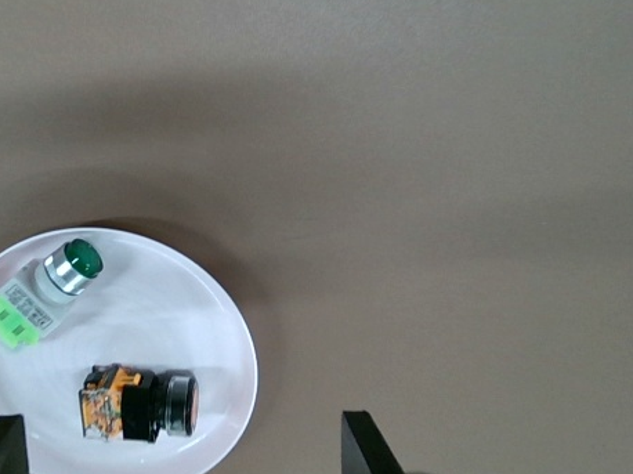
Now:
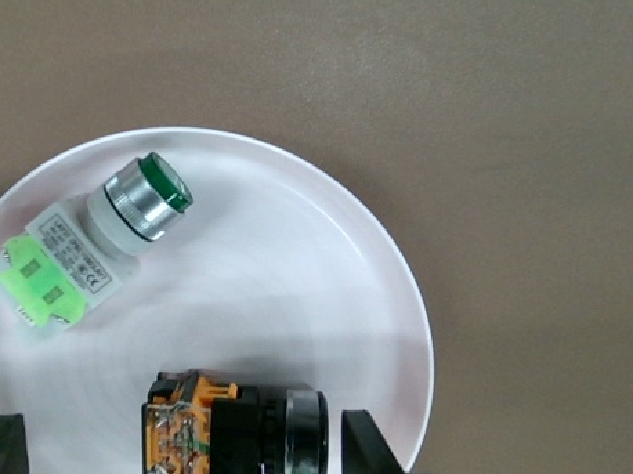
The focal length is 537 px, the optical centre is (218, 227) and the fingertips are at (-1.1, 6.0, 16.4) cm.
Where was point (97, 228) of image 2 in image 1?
[41, 291]
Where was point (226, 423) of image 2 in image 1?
[130, 400]
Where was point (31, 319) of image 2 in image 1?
[6, 344]
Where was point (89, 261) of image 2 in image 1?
[38, 311]
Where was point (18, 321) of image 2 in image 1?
out of view
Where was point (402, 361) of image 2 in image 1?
[241, 356]
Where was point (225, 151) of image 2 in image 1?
[123, 237]
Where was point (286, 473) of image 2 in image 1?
[167, 428]
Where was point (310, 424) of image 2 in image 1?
[181, 399]
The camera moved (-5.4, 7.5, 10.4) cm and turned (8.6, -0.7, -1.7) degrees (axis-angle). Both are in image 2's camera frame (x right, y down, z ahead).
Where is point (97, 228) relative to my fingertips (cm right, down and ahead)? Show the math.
In image 1: (41, 291)
Lens distortion: small
Without the rotation = (41, 291) rotated by (-8.6, 0.7, 1.7) degrees = (40, 369)
Shift in y = 369 − 228 = 141 px
Pixels from centre = 369 − 227 = 142 px
Depth = (focal length × move down − pixels from centre × move ahead) / shift = (537 × 7.5 − 142 × 10.4) / 141 = (4027.5 − 1476.8) / 141 = 2550.7 / 141 = 18.1 cm
Right of the camera = (x − centre x) × depth / focal length = (97 − 218) × 18.1 / 537 = -4.1 cm
Down from the camera = (y − centre y) × depth / focal length = (228 − 227) × 18.1 / 537 = 0.0 cm
From the fingertips = (right, down, depth) − fingertips = (-4.1, 0.0, 18.1) − (-1.1, 6.0, 16.4) = (-3.0, -6.0, 1.7) cm
Between the fingers? no
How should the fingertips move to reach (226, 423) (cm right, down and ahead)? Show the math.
In image 1: (130, 400)
Lens distortion: small
Without the rotation = (130, 400) rotated by (-8.6, 0.7, 1.7) degrees = (125, 491)
Shift in x = 125 − 226 = -101 px
Pixels from centre = 125 − 218 = -93 px
Depth = (focal length × move right − pixels from centre × move ahead) / shift = (537 × (-5.4) − (-93) × 10.4) / (-101) = (-2899.8 − (-967.2)) / (-101) = -1932.6 / (-101) = 19.1 cm
Right of the camera = (x − centre x) × depth / focal length = (226 − 218) × 19.1 / 537 = 0.3 cm
Down from the camera = (y − centre y) × depth / focal length = (423 − 227) × 19.1 / 537 = 7.0 cm
From the fingertips = (right, down, depth) − fingertips = (0.3, 7.0, 19.1) − (-1.1, 6.0, 16.4) = (1.4, 1.0, 2.7) cm
Between the fingers? no
